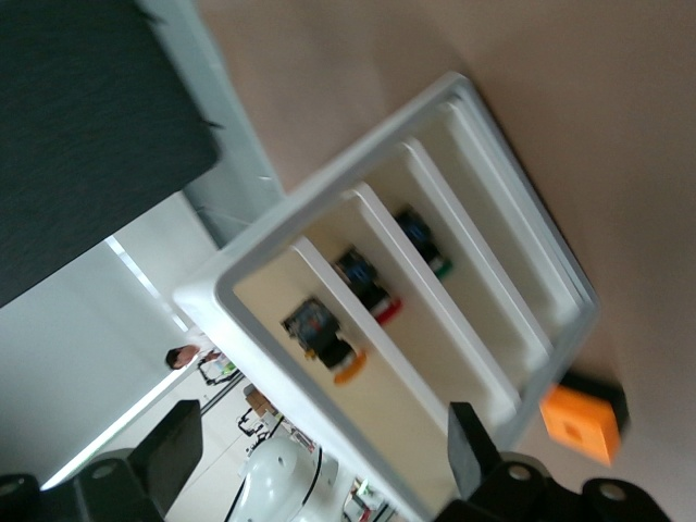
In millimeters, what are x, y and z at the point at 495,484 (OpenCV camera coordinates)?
(35, 53, 101)

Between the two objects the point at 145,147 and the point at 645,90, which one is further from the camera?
the point at 145,147

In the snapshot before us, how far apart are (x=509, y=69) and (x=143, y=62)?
2.691 meters

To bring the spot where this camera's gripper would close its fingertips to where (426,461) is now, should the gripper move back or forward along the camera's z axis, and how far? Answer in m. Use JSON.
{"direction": "forward", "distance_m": 0.191}

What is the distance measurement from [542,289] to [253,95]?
0.508m

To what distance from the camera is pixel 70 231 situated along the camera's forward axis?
93.72 inches

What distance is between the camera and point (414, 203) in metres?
0.409

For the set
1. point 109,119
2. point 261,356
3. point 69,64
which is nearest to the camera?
point 261,356

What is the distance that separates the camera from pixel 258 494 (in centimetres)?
66.1

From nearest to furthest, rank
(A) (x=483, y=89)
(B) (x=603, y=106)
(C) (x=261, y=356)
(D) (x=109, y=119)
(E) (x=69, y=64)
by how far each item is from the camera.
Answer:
(C) (x=261, y=356) → (B) (x=603, y=106) → (A) (x=483, y=89) → (E) (x=69, y=64) → (D) (x=109, y=119)

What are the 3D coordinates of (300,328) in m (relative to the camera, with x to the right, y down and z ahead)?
(-0.043, 0.054, 0.359)

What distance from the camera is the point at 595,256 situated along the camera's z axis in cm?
41.1

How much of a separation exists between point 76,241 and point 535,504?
9.322 ft

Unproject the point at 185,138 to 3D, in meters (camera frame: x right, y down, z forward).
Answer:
(-1.073, -0.821, 2.711)

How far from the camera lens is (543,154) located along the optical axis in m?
0.381

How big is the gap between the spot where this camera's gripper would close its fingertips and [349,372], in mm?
206

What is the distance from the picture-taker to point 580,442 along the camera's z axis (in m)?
0.525

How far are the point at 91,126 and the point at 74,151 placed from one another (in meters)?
0.170

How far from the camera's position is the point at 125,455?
0.119m

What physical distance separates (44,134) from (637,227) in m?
2.703

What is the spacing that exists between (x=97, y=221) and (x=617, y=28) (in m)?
2.754

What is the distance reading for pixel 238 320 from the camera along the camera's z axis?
0.266m

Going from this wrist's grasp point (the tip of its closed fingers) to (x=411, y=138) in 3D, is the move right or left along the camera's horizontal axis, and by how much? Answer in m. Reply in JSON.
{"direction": "right", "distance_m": 0.061}

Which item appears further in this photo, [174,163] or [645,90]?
[174,163]

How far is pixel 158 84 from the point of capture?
2.525m

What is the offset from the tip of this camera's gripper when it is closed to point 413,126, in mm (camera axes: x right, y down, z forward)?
(62, -176, 181)

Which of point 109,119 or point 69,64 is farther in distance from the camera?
point 109,119
